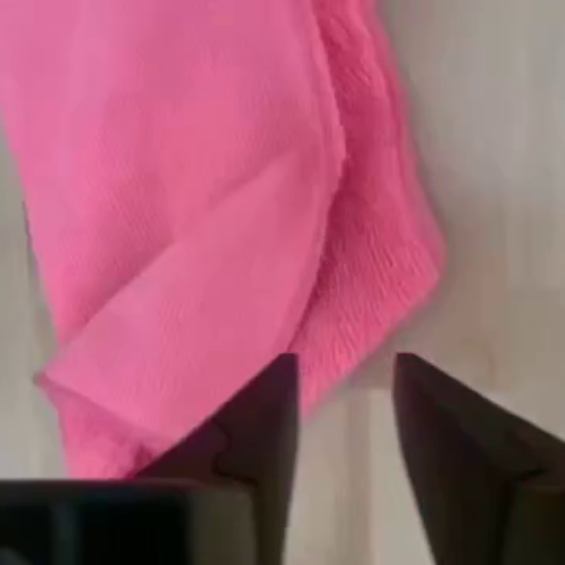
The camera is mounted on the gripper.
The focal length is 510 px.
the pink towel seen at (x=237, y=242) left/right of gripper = left
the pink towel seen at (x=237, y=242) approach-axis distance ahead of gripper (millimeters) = 59
